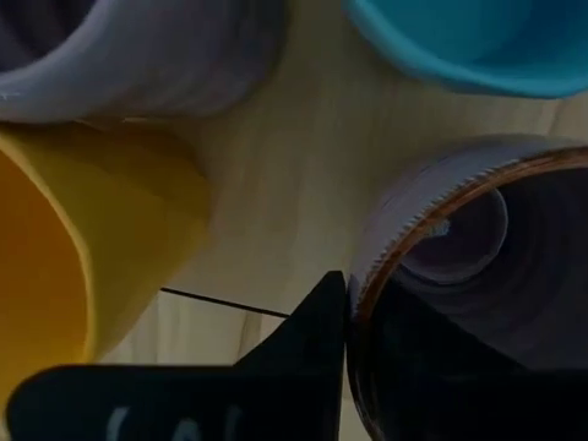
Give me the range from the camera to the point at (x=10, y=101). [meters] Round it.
Approximately 0.07 meters
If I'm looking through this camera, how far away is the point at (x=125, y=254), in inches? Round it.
Approximately 4 inches
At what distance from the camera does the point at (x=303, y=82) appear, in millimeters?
Approximately 162 millimeters
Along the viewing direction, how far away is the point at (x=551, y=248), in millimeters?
Approximately 129 millimeters
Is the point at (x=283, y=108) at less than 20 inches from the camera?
Yes
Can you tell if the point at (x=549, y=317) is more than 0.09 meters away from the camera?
Yes
